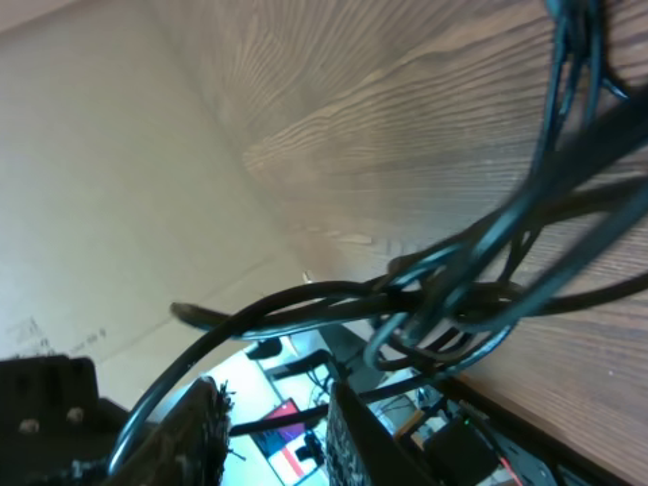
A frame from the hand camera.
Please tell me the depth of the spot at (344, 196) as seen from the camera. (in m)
0.527 m
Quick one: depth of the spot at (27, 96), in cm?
78.7 cm
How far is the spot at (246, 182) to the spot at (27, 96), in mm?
456 mm
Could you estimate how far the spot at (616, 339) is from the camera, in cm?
28.2 cm
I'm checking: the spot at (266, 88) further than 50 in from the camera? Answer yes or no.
no
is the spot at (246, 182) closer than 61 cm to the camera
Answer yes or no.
no
